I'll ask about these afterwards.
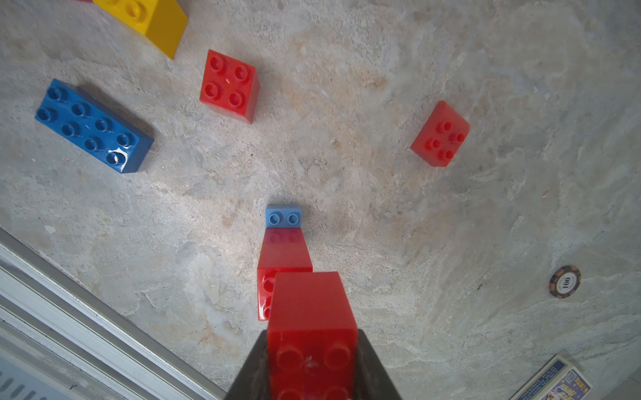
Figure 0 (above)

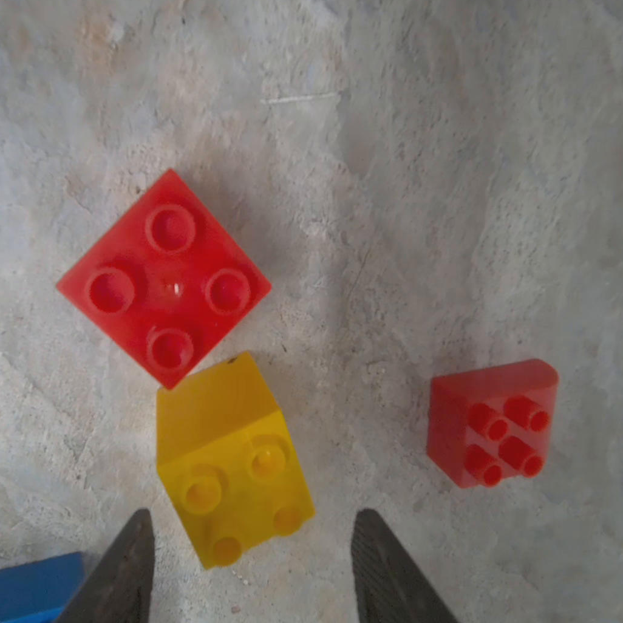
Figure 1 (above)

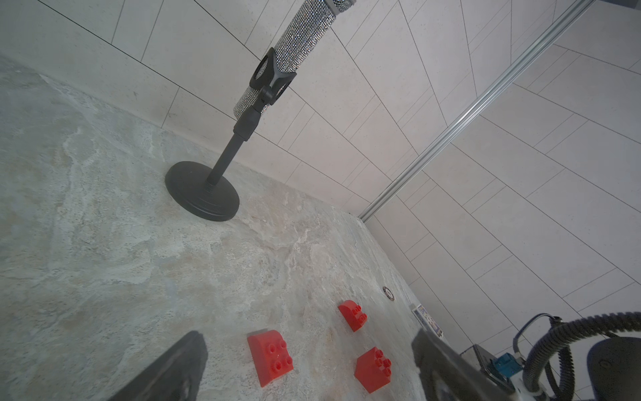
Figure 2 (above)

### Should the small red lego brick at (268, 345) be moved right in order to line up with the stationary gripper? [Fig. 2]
Yes.

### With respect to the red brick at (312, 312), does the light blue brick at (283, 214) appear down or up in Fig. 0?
Up.

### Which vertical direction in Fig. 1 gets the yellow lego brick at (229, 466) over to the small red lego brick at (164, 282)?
Up.

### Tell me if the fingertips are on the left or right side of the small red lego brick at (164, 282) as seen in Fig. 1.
Right.

